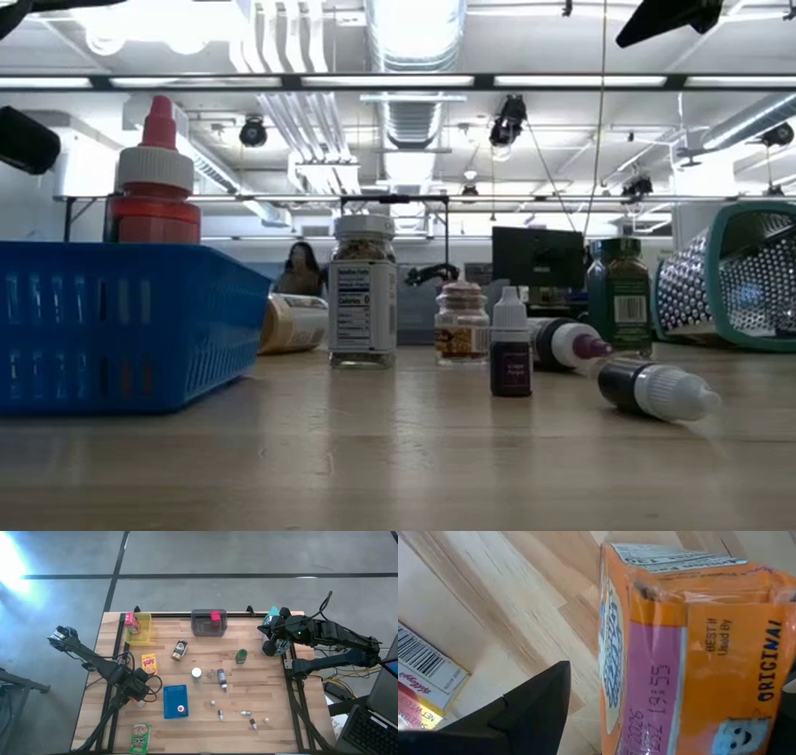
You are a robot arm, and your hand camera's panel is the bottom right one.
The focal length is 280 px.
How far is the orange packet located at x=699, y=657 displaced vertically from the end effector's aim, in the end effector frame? up by 3.0 cm
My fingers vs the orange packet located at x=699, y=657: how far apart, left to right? right by 0.7 cm
